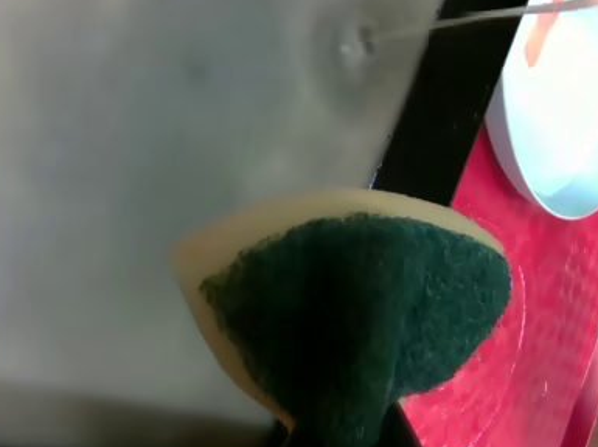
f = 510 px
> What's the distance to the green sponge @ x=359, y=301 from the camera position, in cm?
About 7.6 cm.
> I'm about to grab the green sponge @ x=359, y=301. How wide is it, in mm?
I'd estimate 38 mm.
